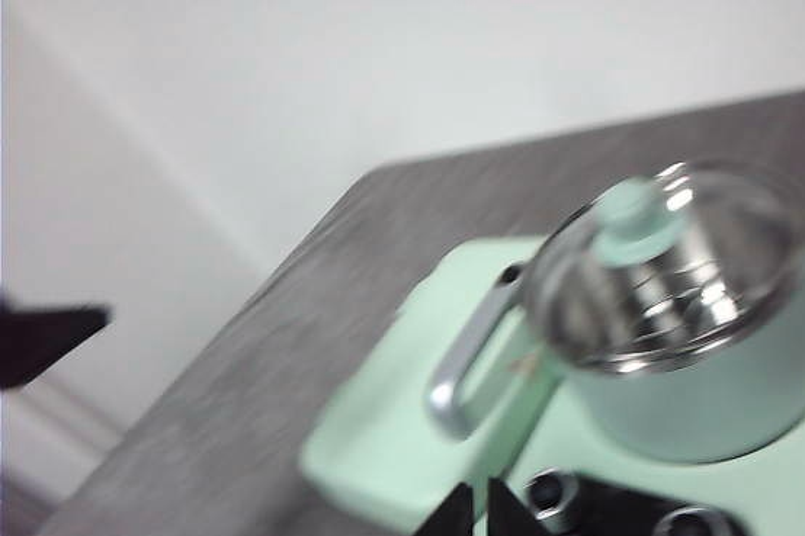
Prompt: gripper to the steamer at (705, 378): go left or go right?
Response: Hmm, right.

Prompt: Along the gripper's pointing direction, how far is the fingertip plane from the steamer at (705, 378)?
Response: About 185 mm, forward only.

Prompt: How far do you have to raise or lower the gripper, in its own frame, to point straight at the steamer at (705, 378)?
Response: It's 57 mm down.

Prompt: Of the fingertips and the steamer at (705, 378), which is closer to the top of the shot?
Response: The steamer at (705, 378) is closer to the top edge than the fingertips.

